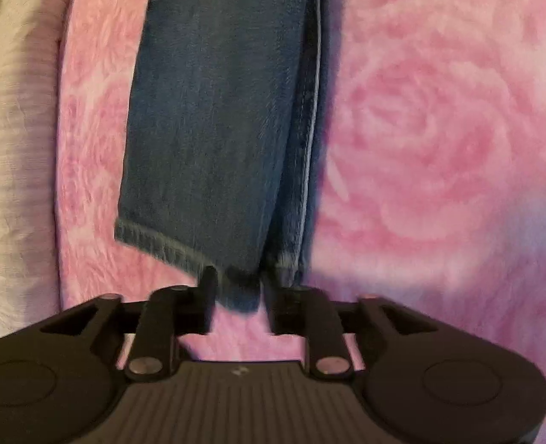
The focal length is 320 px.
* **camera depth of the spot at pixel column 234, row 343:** 191 millimeters
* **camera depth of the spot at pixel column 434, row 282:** 114 millimeters
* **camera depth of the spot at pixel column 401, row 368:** 59 millimeters
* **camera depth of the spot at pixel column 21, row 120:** 304 millimeters
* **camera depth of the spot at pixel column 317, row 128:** 133 millimeters
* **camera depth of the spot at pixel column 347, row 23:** 117 millimeters
